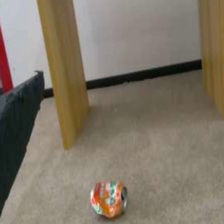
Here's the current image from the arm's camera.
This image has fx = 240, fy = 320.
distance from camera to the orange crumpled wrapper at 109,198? 64.4 cm
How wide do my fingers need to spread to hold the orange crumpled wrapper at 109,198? 9.9 cm
